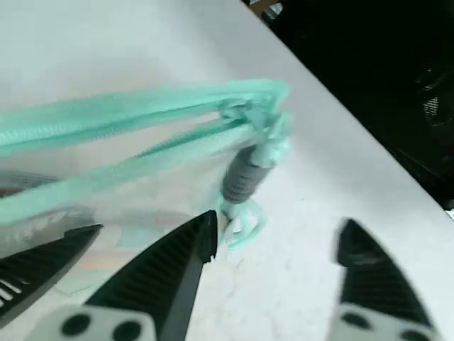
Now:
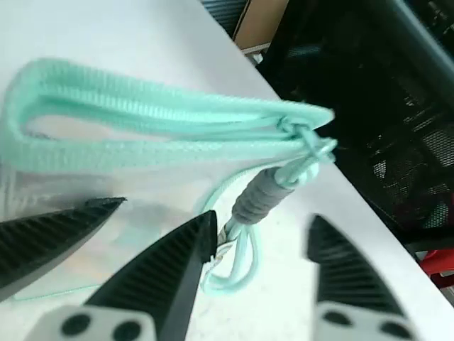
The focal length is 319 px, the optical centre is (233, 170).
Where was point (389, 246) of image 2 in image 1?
[425, 207]
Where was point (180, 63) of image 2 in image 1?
[186, 38]
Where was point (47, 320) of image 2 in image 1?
on the gripper
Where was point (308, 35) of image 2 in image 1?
out of view
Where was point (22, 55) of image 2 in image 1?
[29, 61]
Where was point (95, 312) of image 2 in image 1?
on the gripper
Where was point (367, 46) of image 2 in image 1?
out of view
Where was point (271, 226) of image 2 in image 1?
[293, 203]
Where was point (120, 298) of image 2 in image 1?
on the gripper
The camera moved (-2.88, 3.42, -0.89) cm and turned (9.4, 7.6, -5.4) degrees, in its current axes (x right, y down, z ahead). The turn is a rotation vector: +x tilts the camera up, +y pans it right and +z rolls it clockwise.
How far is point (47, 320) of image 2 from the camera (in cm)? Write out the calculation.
Same point in image 1: it moves with the camera, so can't triangulate
Depth ≈ 7.2 cm
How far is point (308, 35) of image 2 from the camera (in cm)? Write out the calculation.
Same point in image 1: out of view, so can't triangulate
Depth ≈ 48.3 cm
